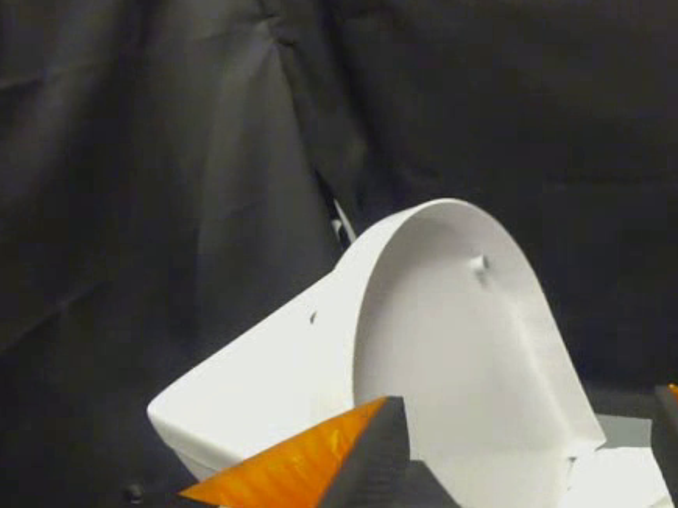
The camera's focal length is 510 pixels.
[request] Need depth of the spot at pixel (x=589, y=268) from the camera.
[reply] roughly 100.9cm
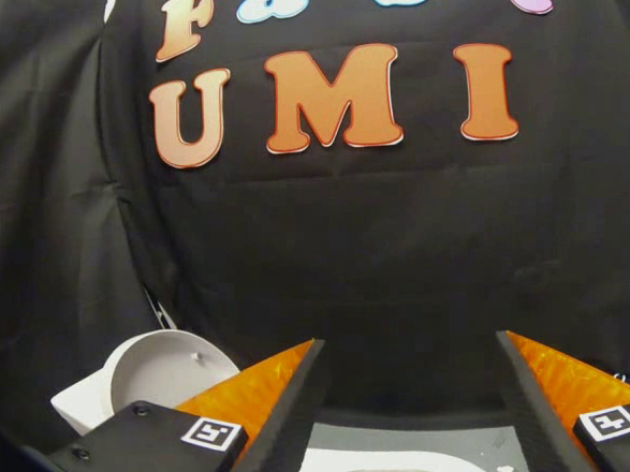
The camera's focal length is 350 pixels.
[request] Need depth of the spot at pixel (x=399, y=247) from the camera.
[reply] roughly 100.5cm
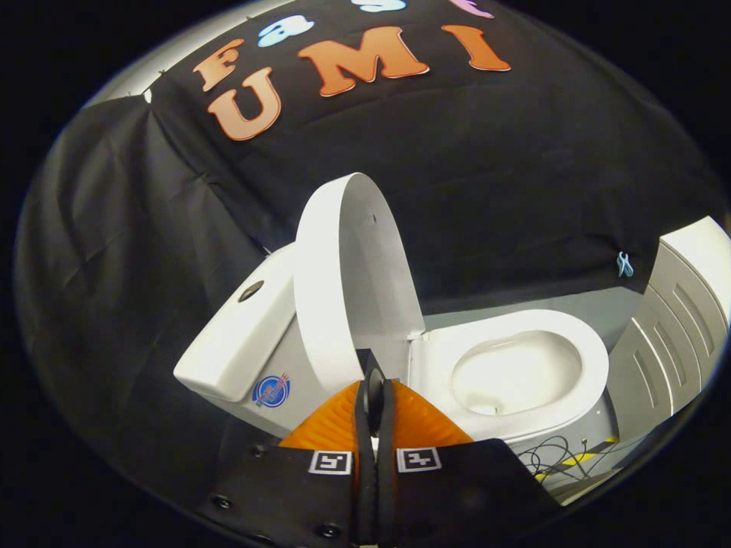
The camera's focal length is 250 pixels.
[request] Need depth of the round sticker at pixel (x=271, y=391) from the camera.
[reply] roughly 25.0cm
